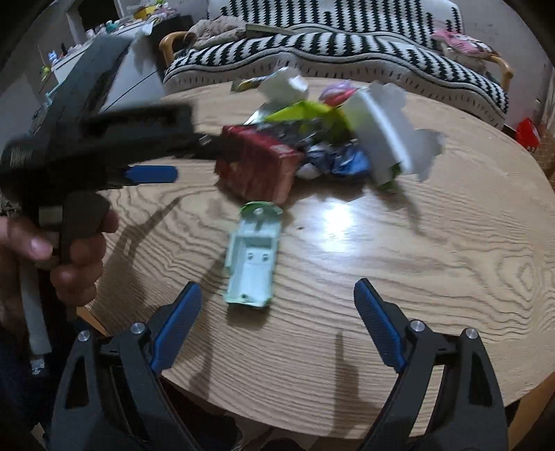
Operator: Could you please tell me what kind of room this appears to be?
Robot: A living room
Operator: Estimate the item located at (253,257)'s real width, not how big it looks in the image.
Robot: 3.5 centimetres
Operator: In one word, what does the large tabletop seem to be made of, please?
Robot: Wood
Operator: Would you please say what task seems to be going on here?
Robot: Gathering small items into a pile
